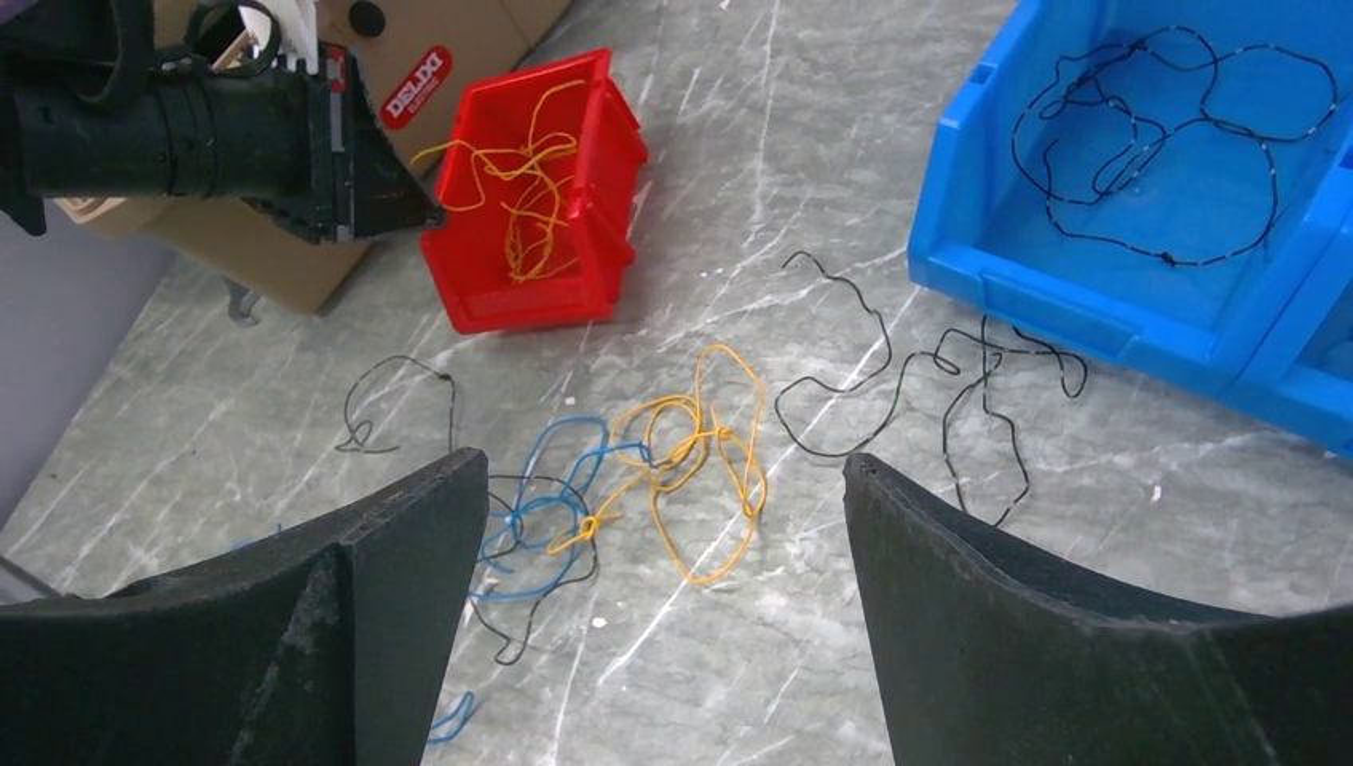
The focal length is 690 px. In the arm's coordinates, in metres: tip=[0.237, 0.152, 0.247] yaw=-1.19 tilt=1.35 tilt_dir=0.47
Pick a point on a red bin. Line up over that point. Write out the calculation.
Red bin: at (556, 99)
Spot straight below the gripper: (842, 614)
Error right in the image ≈ -0.159 m
Error up in the image ≈ 0.348 m
Image right, in the arm's axes = (cos(yaw), sin(yaw)) = (cos(-1.19), sin(-1.19)) = (0.372, -0.928)
Image up, in the arm's axes = (-sin(yaw), cos(yaw)) = (0.928, 0.372)
Move = error right · image right + error up · image up = -0.159 · (0.372, -0.928) + 0.348 · (0.928, 0.372) = (0.264, 0.277) m
Target = tip + move = (0.237, 0.152) + (0.264, 0.277) = (0.501, 0.429) m
Distance to move = √(0.264² + 0.277²) = 0.383 m
Lined up to begin with (within 0.02 m)? 0.383 ≥ 0.02, so no
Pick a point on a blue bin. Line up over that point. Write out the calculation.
Blue bin: at (1157, 318)
Spot straight below the gripper: (842, 614)
Error right in the image ≈ 0.157 m
Error up in the image ≈ 0.110 m
Image right, in the arm's axes = (cos(yaw), sin(yaw)) = (cos(-1.19), sin(-1.19)) = (0.372, -0.928)
Image up, in the arm's axes = (-sin(yaw), cos(yaw)) = (0.928, 0.372)
Move = error right · image right + error up · image up = 0.157 · (0.372, -0.928) + 0.110 · (0.928, 0.372) = (0.160, -0.105) m
Target = tip + move = (0.237, 0.152) + (0.160, -0.105) = (0.397, 0.047) m
Distance to move = √(0.160² + (-0.105)²) = 0.191 m
Lined up to begin with (within 0.02 m)? 0.191 ≥ 0.02, so no
